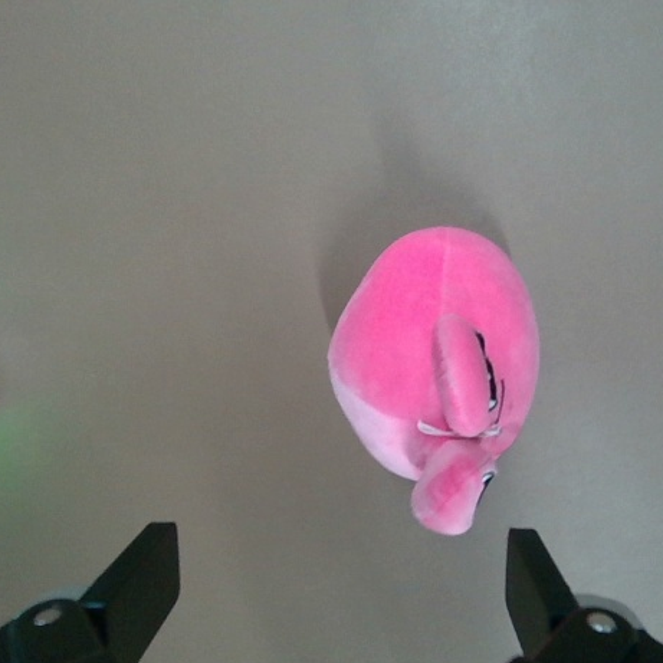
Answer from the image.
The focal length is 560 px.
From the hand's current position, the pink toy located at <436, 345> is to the right.
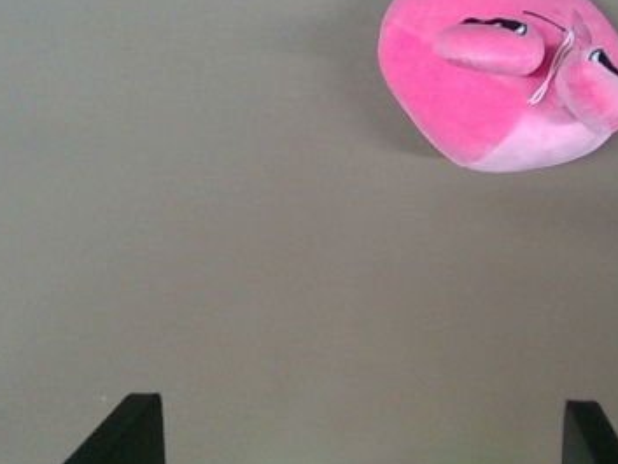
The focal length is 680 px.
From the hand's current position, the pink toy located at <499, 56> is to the right.
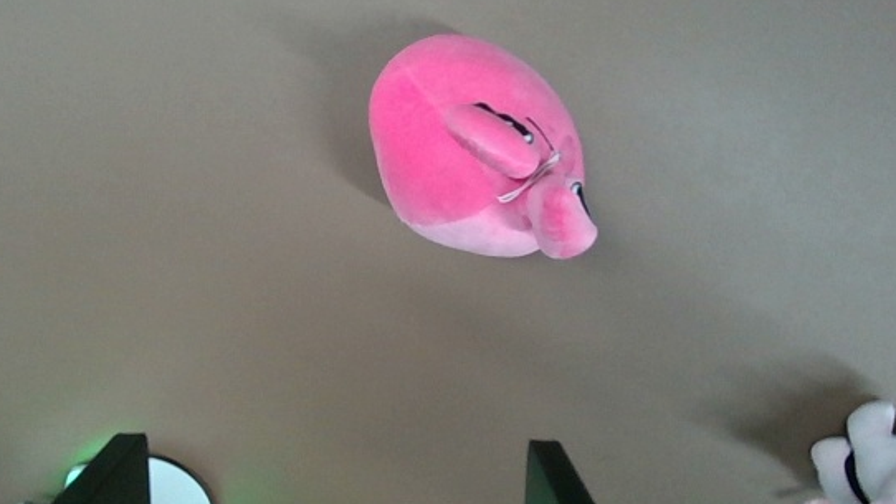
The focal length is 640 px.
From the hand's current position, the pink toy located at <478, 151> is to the right.
